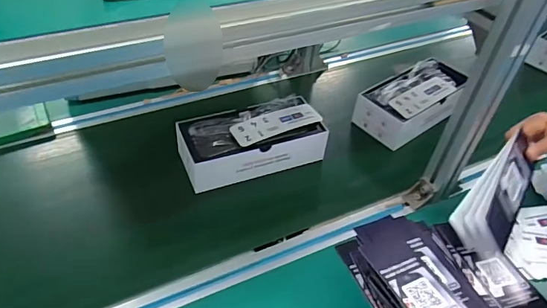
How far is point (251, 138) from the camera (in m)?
0.77
